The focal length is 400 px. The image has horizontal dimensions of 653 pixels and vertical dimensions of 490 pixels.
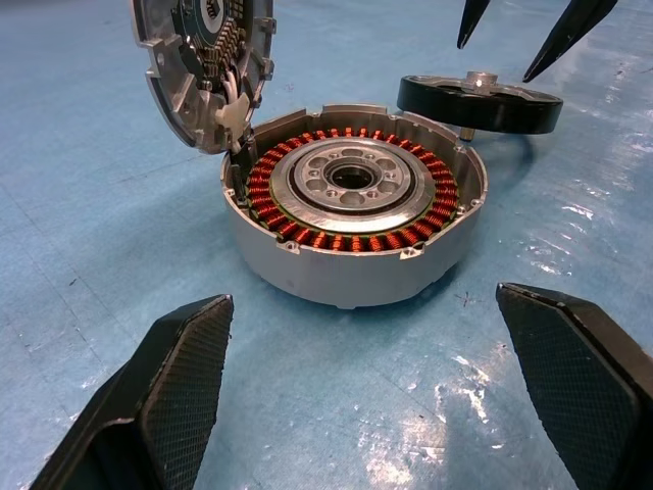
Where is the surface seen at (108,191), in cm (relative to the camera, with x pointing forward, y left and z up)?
(17.7, 9.6, 2.5)

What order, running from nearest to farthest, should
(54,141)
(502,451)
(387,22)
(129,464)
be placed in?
(129,464) < (502,451) < (54,141) < (387,22)

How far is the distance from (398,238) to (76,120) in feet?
0.648

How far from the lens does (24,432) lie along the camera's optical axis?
103 mm

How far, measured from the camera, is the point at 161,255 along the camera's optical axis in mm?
149

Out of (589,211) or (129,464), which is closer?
(129,464)

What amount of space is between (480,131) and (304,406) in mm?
187

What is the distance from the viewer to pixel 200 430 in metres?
0.082

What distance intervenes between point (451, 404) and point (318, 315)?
48mm

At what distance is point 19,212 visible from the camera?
6.47 inches

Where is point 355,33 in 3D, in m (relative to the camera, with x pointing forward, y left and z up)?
(0.337, -0.026, 0.182)

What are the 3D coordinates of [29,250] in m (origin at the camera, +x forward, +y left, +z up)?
(0.148, 0.111, -0.001)

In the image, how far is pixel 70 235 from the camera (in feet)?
0.510

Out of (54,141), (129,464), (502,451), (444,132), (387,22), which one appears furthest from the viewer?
(387,22)

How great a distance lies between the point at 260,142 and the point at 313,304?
0.070 meters

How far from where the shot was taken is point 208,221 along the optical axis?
0.539 ft

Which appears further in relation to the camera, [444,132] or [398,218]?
[444,132]

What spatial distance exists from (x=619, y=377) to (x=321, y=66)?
269 mm

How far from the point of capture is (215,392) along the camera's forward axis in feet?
0.309

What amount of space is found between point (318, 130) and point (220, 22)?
2.44 inches

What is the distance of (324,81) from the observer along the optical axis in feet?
0.869

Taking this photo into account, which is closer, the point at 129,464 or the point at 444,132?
the point at 129,464

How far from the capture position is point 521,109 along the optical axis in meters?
0.181
